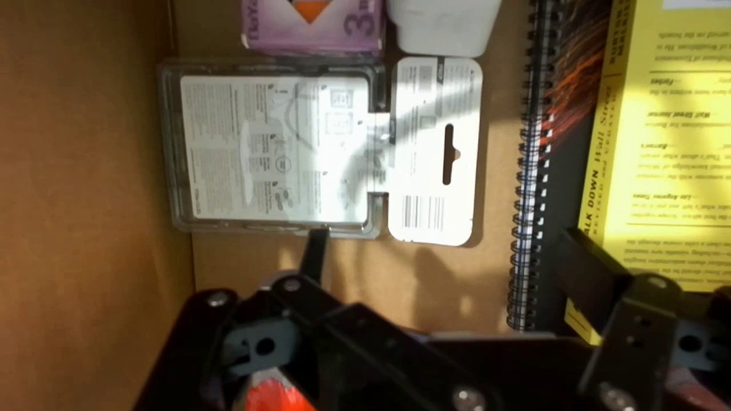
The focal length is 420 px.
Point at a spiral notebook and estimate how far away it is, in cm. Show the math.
Location: (569, 21)
Edges: (520, 161), (585, 166)
Size in pixels = √((585 − 520)² + (166 − 161)²) = 65 px
Actual size ≈ 3.5 cm
Distance = focal length × actual size / size in pixels = 420 × 3.5 / 65 = 22.6 cm
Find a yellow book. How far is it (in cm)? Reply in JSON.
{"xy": [655, 204], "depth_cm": 20.8}
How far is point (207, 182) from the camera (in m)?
0.244
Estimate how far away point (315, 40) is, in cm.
19.9
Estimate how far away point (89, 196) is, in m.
0.185
